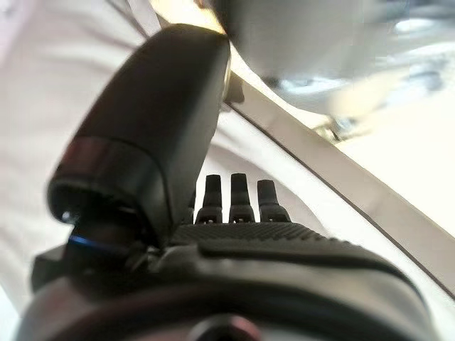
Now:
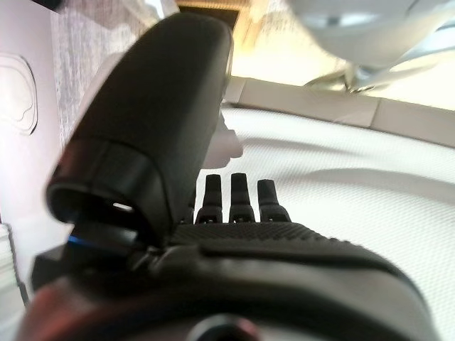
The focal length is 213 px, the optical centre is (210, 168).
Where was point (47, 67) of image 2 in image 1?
out of view
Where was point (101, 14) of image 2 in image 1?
out of view
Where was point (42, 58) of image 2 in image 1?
out of view
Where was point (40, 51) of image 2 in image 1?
out of view
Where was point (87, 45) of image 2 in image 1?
out of view
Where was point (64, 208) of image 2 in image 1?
on the gripper
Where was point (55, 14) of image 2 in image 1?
out of view
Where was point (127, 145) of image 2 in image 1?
on the gripper
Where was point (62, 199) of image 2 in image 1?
on the gripper
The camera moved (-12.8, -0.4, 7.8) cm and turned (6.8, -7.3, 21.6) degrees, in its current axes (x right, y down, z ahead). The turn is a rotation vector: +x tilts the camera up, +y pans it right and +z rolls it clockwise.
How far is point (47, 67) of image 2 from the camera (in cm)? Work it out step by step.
Same point in image 1: out of view, so can't triangulate
Depth: about 128.4 cm
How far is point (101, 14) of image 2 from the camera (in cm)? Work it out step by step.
Same point in image 1: out of view, so can't triangulate
Depth: about 99.6 cm
